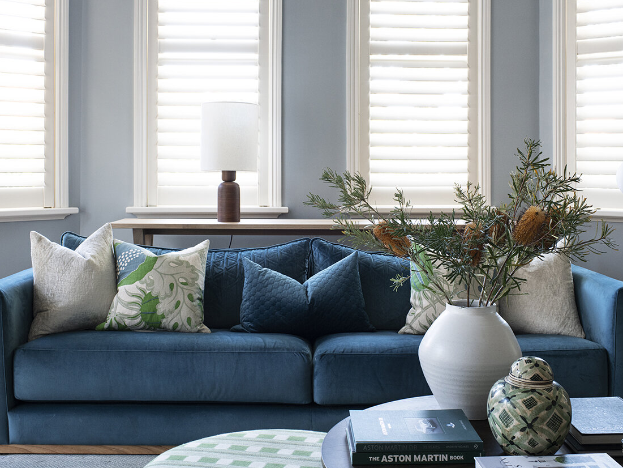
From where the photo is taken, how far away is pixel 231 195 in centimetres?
344

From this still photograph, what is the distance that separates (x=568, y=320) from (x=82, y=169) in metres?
2.91

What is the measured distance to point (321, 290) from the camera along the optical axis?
8.58 feet

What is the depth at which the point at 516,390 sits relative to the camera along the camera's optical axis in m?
1.25

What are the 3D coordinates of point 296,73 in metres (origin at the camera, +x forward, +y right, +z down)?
(3.82, -0.09, -0.99)

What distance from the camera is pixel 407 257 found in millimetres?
1514

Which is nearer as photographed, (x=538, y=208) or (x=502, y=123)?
(x=538, y=208)

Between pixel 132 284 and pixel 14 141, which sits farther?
pixel 14 141

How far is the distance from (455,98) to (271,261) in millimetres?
1773

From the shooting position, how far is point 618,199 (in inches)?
142

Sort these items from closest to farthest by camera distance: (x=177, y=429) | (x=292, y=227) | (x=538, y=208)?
(x=538, y=208) < (x=177, y=429) < (x=292, y=227)

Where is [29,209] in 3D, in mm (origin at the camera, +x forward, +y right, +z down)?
(3673, -1664, -142)

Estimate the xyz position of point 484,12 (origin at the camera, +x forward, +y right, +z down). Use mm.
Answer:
(3811, 1073, -1369)

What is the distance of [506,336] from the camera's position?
146 cm

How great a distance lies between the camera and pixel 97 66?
12.5ft

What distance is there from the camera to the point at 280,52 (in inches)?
149

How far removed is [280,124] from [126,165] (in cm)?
99

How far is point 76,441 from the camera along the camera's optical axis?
7.60 ft

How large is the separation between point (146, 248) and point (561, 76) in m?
2.63

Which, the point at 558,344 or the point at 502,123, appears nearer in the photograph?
the point at 558,344

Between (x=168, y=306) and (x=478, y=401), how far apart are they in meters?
1.47

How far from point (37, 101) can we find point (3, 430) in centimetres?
210

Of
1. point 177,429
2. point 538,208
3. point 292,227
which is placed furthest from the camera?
point 292,227
